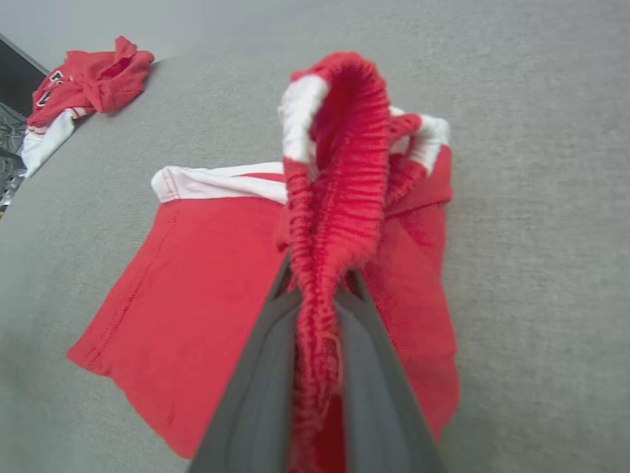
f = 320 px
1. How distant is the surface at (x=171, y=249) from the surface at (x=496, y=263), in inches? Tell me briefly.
It comes to 8.0in.
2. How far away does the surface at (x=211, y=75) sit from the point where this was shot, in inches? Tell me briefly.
Estimated at 13.3in.
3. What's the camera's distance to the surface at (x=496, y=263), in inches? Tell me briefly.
Around 5.7in.
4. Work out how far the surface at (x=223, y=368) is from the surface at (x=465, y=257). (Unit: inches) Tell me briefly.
Looks like 5.4in.
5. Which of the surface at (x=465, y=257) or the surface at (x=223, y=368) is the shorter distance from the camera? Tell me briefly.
It looks like the surface at (x=465, y=257) is nearer.
